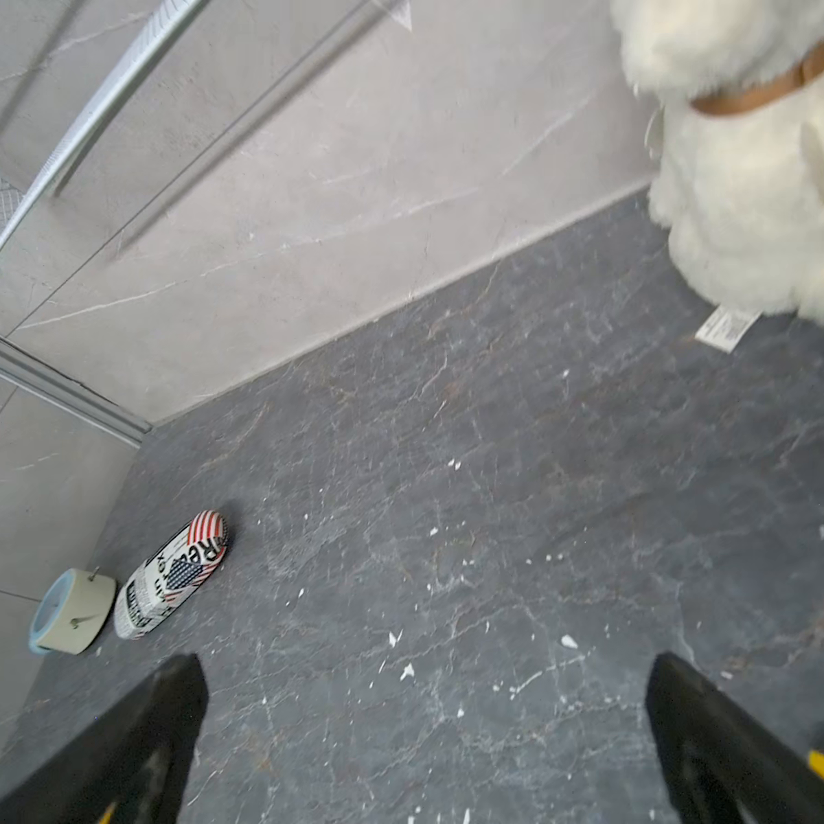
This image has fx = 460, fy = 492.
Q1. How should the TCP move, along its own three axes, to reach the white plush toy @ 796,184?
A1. 17.5 cm to the right, 8.1 cm up, 18.5 cm forward

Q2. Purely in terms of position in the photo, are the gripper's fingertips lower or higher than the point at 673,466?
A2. lower

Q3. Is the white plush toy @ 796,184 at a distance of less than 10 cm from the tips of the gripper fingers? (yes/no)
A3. no

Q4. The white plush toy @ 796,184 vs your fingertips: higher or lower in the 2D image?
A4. higher

